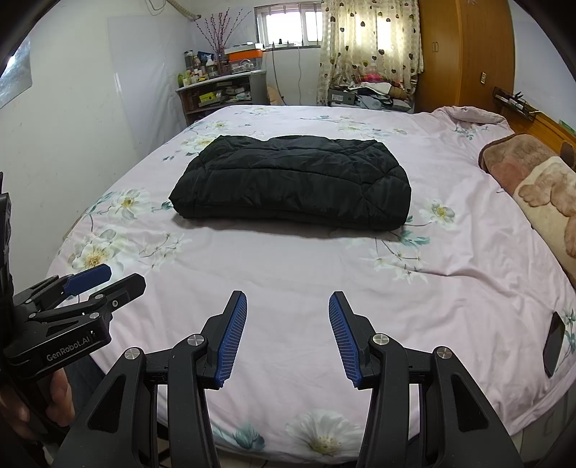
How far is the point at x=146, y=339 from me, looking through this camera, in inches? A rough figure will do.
11 inches

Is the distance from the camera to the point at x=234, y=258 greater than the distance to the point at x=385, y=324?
yes

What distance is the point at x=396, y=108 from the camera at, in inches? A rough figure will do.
53 inches

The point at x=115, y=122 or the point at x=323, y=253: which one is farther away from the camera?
the point at x=115, y=122

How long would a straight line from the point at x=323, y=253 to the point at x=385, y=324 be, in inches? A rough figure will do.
6 inches

